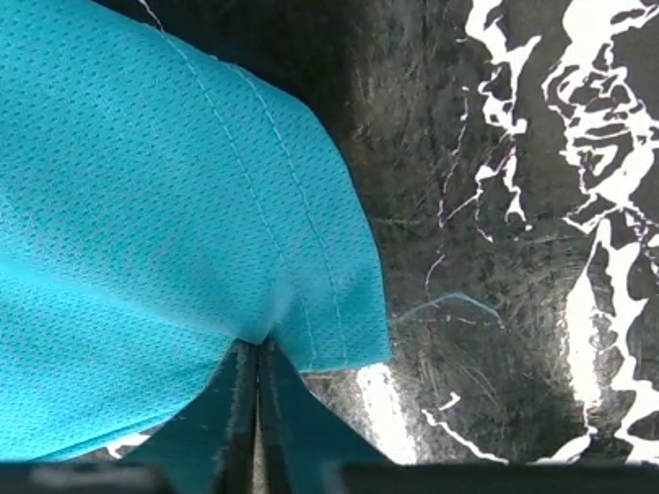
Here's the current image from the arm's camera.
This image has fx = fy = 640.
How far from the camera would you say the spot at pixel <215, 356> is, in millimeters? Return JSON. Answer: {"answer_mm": 136}
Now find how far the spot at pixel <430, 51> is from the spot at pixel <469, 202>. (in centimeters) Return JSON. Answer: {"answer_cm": 3.4}
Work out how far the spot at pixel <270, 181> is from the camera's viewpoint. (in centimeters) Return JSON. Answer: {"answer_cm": 11.5}
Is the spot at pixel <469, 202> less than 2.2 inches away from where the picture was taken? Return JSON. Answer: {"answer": false}
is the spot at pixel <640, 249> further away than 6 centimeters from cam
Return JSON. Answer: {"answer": true}
